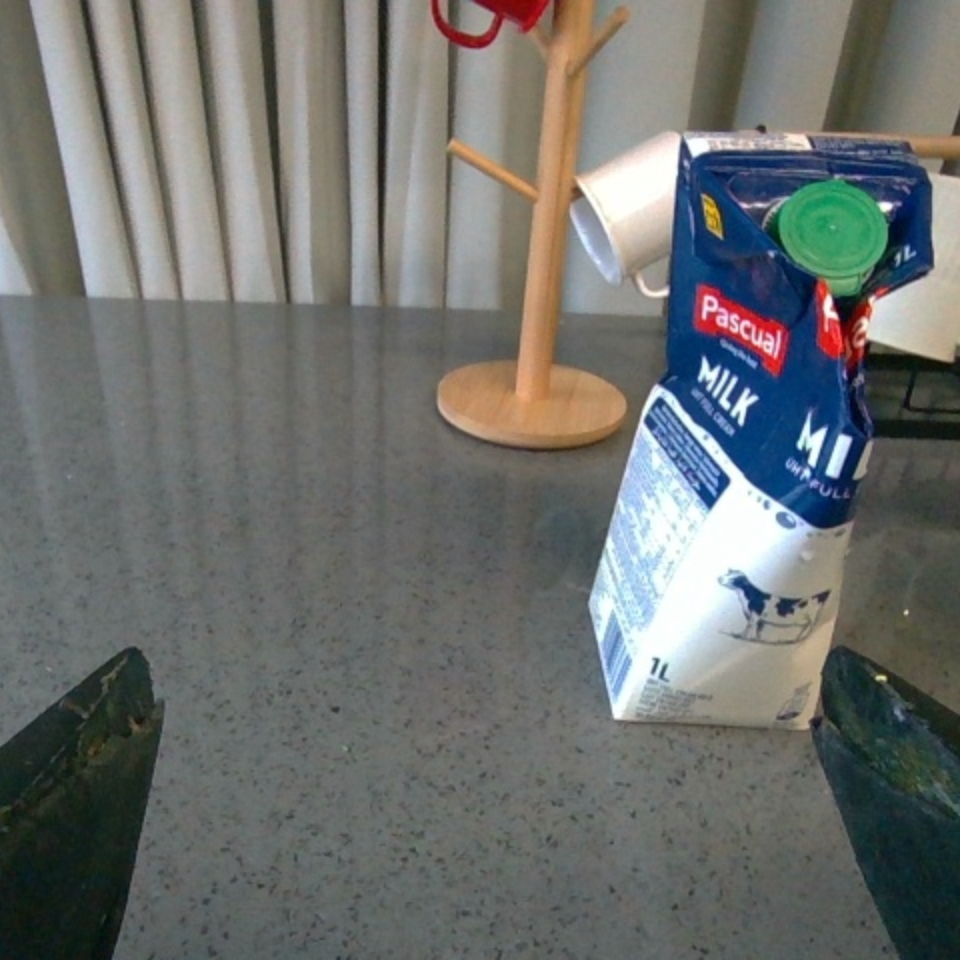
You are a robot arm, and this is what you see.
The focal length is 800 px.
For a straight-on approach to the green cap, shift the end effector 11.0 cm right and 2.4 cm up.
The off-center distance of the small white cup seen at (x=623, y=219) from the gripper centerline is 11.7 cm right.
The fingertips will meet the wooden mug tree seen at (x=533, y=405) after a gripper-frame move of 7.7 cm right, 14.4 cm down and 40.6 cm forward.
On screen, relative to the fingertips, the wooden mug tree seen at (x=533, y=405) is higher.
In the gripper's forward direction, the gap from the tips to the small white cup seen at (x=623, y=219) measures 39.1 cm.
